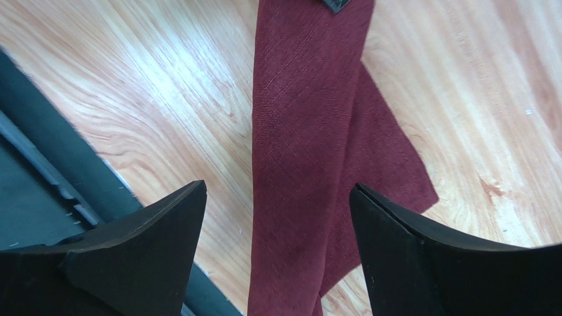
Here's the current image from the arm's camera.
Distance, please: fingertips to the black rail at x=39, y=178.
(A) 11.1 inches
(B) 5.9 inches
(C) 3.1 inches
B

